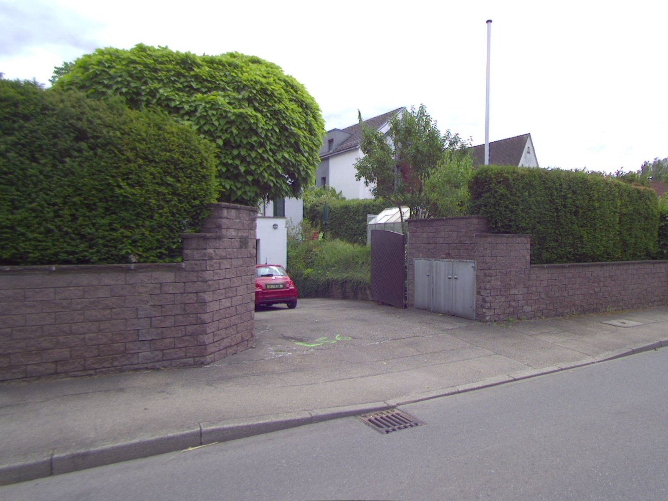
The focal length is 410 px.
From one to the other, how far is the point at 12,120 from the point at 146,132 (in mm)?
1261

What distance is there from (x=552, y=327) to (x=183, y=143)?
22.6 ft

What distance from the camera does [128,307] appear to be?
15.9 feet

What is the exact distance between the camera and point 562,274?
30.1ft

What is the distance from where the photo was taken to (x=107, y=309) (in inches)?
188

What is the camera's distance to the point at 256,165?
7055 millimetres

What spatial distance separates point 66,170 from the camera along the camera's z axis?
4726mm

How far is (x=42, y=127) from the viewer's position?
4577 millimetres

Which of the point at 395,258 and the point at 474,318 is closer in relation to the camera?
the point at 474,318

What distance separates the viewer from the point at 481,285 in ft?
26.9

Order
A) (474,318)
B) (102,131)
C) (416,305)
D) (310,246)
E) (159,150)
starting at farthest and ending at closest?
(310,246), (416,305), (474,318), (159,150), (102,131)

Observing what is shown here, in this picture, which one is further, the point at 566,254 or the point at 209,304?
the point at 566,254

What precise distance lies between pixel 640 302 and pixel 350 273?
8.89 m

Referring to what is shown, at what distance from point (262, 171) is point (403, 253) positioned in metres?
6.34

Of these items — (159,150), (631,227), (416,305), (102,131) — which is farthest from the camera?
(631,227)

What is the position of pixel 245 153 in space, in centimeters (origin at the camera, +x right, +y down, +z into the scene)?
(-147, -157, 702)

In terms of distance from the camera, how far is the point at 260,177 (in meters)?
7.74

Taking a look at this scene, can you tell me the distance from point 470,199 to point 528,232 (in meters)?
1.49

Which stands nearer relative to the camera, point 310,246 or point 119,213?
point 119,213

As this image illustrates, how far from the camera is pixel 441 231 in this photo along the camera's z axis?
365 inches

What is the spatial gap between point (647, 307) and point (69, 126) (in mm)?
12258

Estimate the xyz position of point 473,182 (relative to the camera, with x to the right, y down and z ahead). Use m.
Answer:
(3.09, -1.43, 8.91)

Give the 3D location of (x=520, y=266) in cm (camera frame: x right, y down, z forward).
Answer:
(398, 33, 853)
